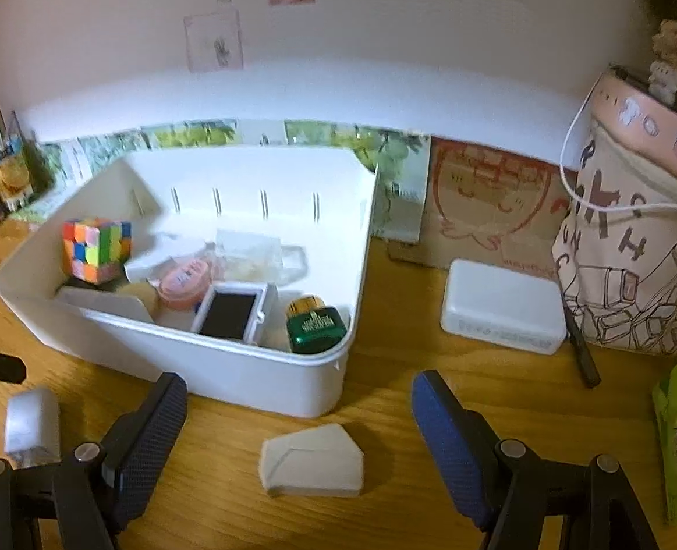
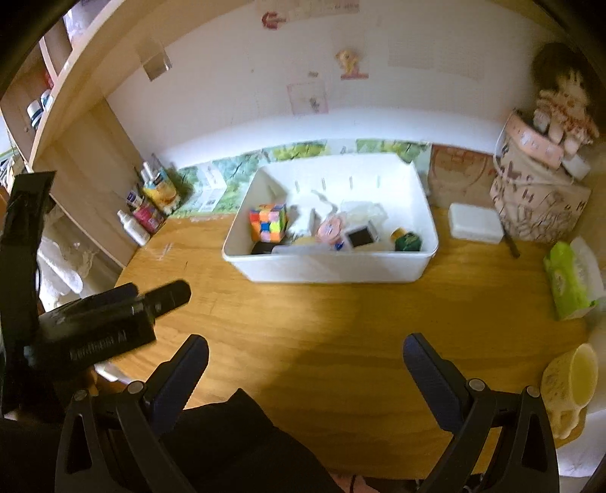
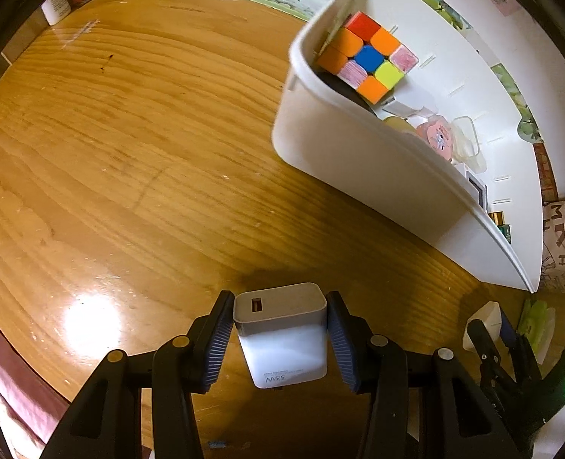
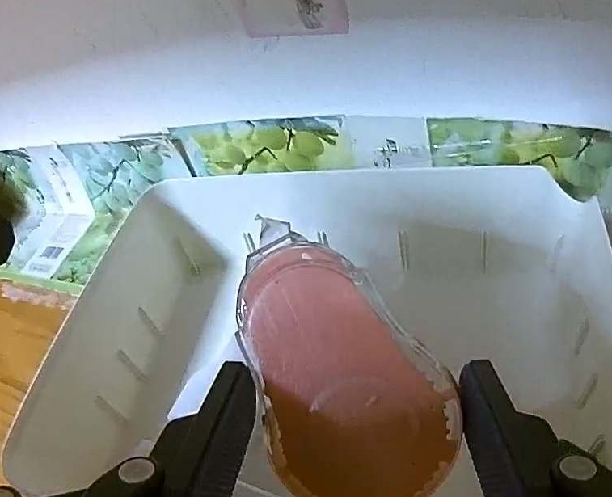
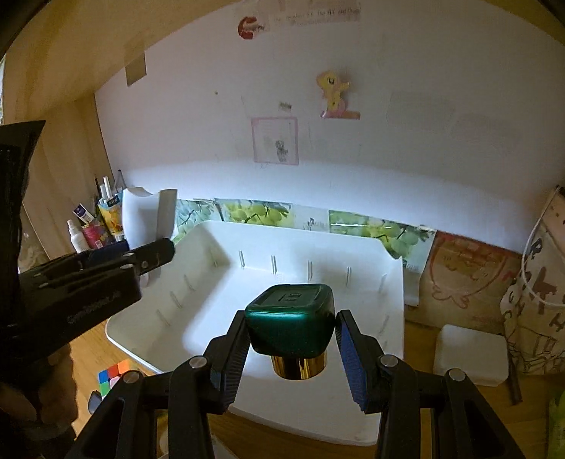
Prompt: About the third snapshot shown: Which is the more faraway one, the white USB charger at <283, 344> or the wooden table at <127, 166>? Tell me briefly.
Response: the wooden table

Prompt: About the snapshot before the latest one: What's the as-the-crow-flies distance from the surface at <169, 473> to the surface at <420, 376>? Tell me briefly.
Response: About 0.058 metres apart.

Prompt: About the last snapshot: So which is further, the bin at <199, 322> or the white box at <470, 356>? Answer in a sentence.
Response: The bin is farther.

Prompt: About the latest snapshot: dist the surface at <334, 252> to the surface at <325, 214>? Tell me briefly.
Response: About 0.059 metres.

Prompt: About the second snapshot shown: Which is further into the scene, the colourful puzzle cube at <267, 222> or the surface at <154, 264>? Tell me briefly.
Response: Farther: the surface at <154, 264>

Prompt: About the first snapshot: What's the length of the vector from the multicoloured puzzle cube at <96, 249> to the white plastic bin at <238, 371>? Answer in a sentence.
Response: The distance is about 0.207 metres.

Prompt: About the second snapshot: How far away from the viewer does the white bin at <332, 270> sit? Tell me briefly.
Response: About 0.333 metres from the camera.

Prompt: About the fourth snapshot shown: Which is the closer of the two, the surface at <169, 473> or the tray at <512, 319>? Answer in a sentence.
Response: The surface at <169, 473> is nearer the lens.

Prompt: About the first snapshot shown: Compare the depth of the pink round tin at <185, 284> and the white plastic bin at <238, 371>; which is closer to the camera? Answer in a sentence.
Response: The white plastic bin is in front.

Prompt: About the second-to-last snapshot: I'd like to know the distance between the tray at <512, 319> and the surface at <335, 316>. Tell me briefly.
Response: Best guess: 0.263 metres.

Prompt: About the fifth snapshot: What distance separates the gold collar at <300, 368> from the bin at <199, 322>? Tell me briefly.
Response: Close to 0.280 metres.

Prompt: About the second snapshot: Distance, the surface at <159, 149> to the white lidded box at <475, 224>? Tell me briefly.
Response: Estimated: 0.797 metres.

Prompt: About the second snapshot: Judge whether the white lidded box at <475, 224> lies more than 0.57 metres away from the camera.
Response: No

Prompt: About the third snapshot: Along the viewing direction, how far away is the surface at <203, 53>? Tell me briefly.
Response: Roughly 0.144 metres.

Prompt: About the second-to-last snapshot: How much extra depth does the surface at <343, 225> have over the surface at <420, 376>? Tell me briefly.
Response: About 0.275 metres further away.

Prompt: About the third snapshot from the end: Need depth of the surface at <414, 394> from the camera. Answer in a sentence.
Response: The depth is 0.157 metres.

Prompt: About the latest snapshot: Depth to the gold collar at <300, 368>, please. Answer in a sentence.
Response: That's 0.105 metres.

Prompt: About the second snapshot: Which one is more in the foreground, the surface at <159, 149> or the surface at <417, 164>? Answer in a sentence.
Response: The surface at <417, 164> is in front.

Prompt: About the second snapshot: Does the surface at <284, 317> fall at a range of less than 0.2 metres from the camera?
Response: No

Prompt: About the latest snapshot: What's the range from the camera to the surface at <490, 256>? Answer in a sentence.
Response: I'd say 0.254 metres.

